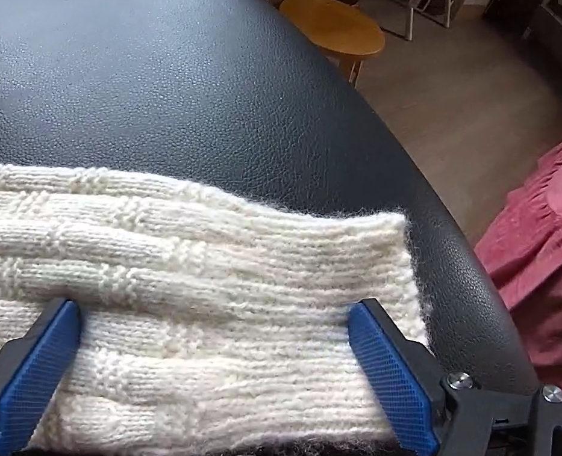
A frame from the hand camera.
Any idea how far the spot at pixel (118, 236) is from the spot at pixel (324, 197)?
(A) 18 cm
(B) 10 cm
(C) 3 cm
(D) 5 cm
(B)
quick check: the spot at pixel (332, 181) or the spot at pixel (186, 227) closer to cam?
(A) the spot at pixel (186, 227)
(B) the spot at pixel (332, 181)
(A)
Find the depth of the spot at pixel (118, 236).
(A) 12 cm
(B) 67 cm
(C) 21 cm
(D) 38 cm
(A)
